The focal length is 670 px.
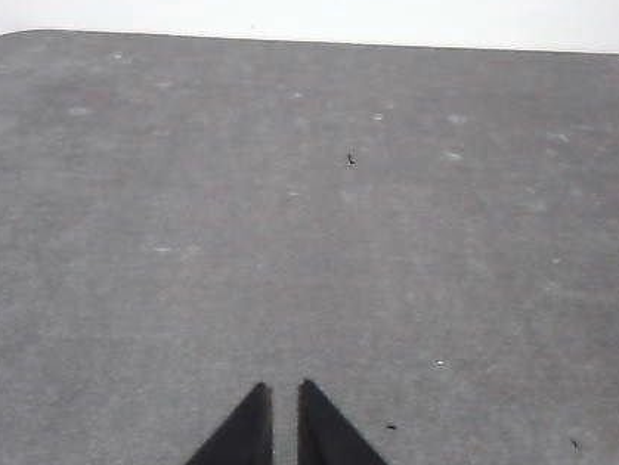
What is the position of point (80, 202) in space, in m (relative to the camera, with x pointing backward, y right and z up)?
(-0.401, -0.138, 0.018)

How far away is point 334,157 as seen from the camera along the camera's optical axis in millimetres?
477

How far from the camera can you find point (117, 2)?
0.673 metres

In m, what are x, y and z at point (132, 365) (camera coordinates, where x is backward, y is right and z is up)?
(-0.287, -0.077, -0.058)

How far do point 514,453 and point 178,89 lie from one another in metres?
0.418

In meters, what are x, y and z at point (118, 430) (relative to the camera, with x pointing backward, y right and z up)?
(-0.258, -0.074, -0.077)

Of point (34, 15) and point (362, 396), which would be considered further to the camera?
point (34, 15)

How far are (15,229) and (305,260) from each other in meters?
0.163

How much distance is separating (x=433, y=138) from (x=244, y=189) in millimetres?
167

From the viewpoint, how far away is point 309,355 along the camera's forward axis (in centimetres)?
30.0

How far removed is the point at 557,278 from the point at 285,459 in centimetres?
19.2

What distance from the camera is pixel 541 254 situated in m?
0.385

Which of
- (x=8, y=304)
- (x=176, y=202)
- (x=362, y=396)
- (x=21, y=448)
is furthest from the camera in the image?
(x=176, y=202)

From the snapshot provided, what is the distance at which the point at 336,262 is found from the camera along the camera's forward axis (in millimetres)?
364

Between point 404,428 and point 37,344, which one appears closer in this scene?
point 404,428

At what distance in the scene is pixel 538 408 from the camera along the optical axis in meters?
0.283

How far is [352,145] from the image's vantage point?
1.627 ft

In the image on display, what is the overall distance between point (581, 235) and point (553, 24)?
14.96 inches

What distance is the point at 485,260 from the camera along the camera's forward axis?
375 mm

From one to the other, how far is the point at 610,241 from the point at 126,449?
29.7 centimetres

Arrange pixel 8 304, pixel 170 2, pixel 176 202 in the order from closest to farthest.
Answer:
pixel 8 304, pixel 176 202, pixel 170 2

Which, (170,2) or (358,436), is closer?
(358,436)

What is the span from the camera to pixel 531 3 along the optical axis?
69.2cm
